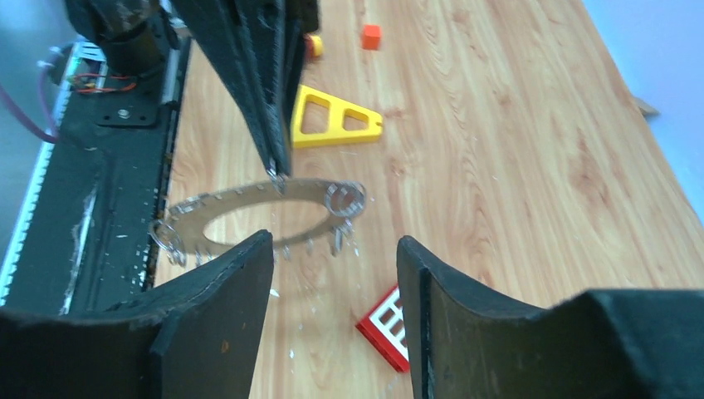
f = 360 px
### Say the depth of point (x=467, y=54). (Unit: centimetres) Format: JSON
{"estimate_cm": 57.8}

### Of point (x=29, y=28) and point (x=578, y=60), which has the smaller depth? Format: JSON
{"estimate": "point (x=29, y=28)"}

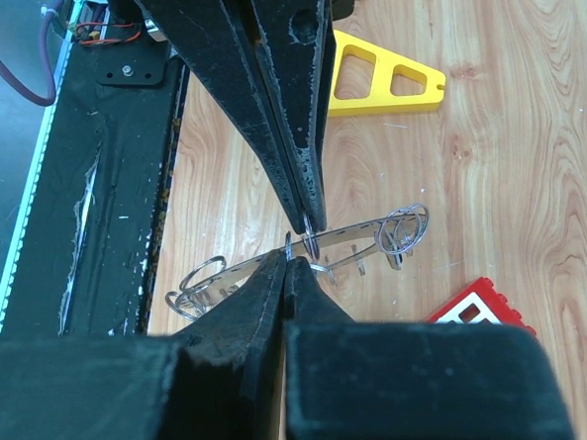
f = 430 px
### Say the depth of point (x=244, y=224). (Unit: centimetres) Format: JSON
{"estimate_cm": 39.1}

### Of point (x=201, y=49) and point (x=541, y=39), which has the smaller depth? Format: JSON
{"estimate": "point (x=201, y=49)"}

